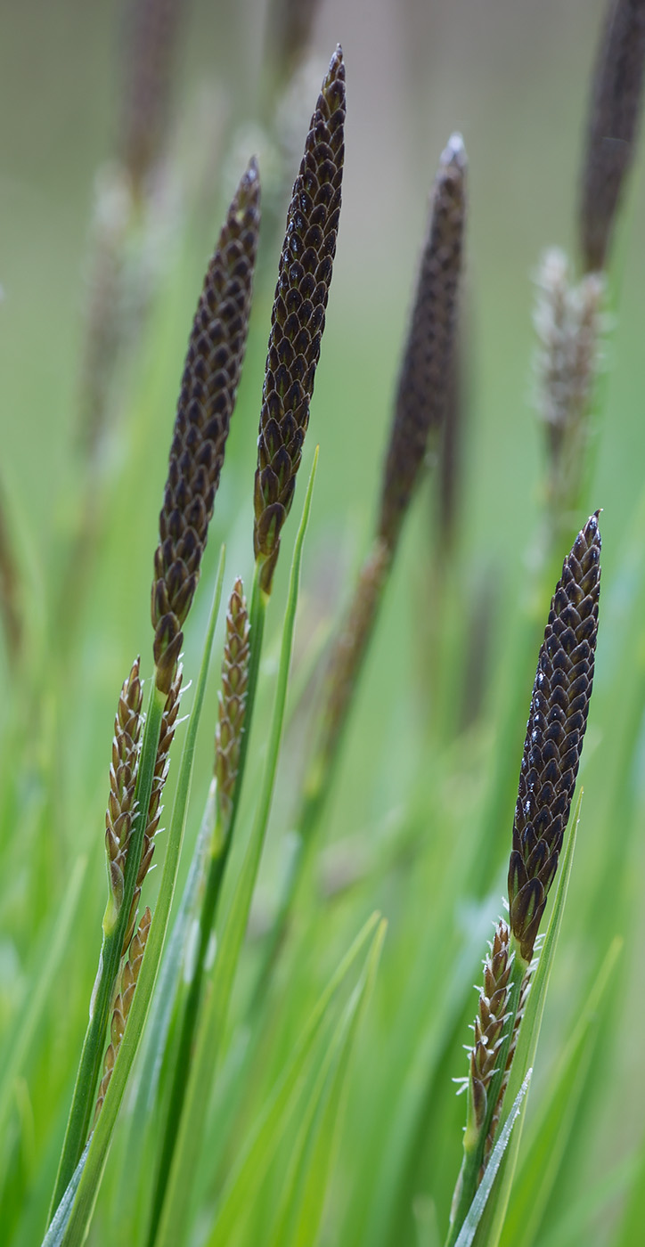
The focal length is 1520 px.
Find the distance between the slender green stem seen at x=110, y=962 and the camera. Report lengths in meters. No need to be exact. 0.09 m
